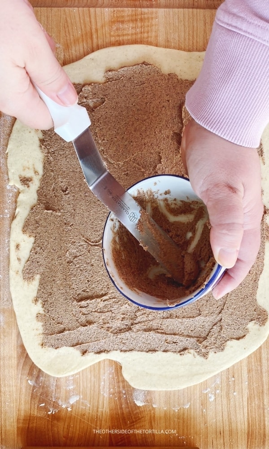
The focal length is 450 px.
[INFO] the offset spatula camera depth (millimetres): 349
[INFO] Distance (the small white bowl seen at 109,232, the offset spatula seen at 112,188) (millimetres): 35
[INFO] viewer distance to the small white bowl (millimetres): 357
